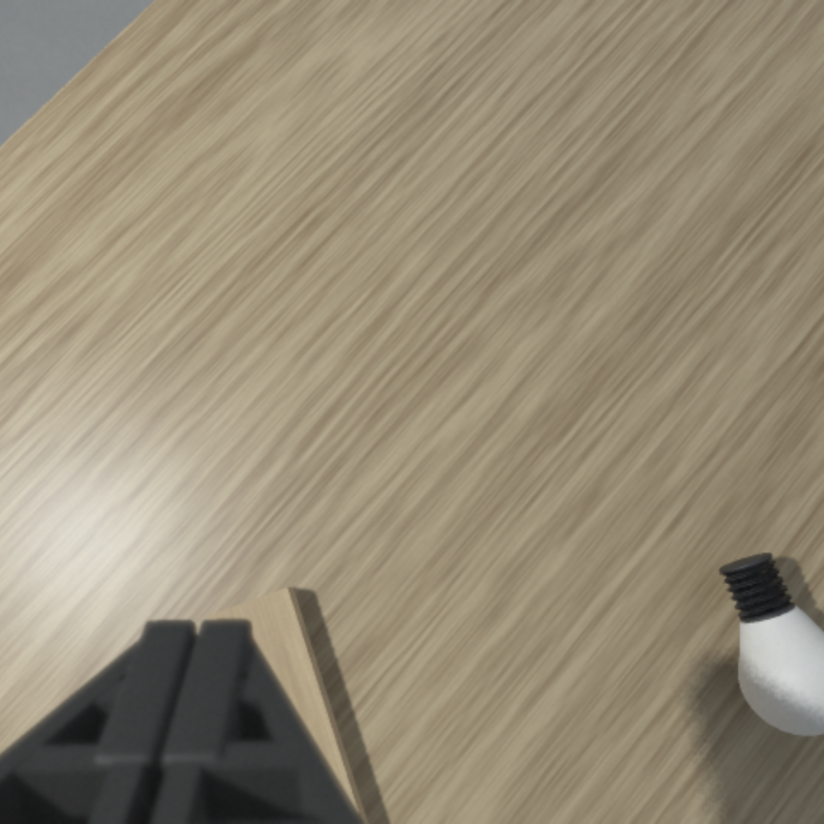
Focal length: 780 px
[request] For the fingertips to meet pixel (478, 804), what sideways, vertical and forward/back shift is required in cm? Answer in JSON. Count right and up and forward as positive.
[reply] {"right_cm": 5.5, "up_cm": -14.4, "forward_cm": 9.0}
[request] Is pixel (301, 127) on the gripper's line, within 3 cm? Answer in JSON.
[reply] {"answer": false}
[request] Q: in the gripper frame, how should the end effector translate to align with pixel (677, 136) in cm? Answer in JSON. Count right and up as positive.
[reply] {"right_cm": 13.6, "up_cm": 4.0}
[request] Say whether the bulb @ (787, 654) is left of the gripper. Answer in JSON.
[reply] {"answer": false}
